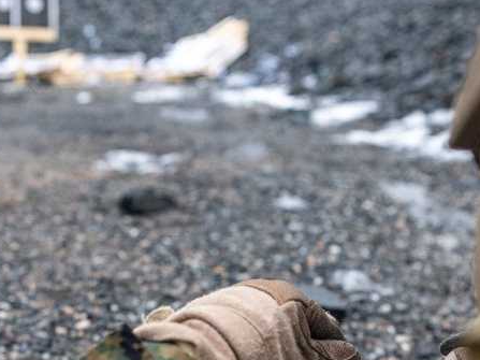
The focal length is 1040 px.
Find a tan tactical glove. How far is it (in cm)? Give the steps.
Pixel: (258, 339)
Endpoints: (140, 326), (359, 354)
Size in pixels = √((359 - 140)² + (354 - 326)²) = 221 px
Real size ≈ 15.6 cm
Depth = focal length · real size / size in pixels = 1040 · 15.6 / 221 = 73.4 cm
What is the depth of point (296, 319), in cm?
75.5
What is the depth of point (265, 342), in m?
0.732
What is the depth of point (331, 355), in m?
0.774
